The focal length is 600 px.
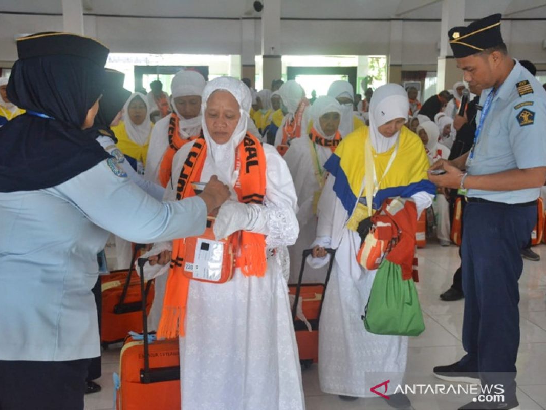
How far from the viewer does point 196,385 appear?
8.12ft

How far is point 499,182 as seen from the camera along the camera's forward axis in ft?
8.47

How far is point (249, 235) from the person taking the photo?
2.46 meters

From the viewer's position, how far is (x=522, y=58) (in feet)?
54.5

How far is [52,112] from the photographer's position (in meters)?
1.54

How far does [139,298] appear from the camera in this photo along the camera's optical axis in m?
3.90

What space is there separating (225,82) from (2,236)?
1211mm

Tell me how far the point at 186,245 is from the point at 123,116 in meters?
3.31

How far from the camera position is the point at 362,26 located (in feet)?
54.2

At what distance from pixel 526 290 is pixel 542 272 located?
65 cm

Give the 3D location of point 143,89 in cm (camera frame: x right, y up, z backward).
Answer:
(-276, 246, -1282)

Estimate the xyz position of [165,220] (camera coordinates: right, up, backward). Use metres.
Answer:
(-0.30, -0.04, -1.66)

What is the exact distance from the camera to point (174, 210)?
1709mm

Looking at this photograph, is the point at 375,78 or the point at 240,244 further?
the point at 375,78

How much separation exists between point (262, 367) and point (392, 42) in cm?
1541

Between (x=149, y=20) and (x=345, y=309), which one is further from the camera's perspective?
(x=149, y=20)

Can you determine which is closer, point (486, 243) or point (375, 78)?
point (486, 243)

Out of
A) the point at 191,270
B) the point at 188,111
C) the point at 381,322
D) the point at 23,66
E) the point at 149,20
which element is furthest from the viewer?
the point at 149,20

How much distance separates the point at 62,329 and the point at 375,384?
200 centimetres

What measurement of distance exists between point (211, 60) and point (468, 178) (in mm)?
15102

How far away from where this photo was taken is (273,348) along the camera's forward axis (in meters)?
2.54

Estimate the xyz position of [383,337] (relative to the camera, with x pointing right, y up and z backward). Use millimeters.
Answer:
(572, -687, -3128)

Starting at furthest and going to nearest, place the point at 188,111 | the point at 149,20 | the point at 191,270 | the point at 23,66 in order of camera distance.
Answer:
the point at 149,20, the point at 188,111, the point at 191,270, the point at 23,66
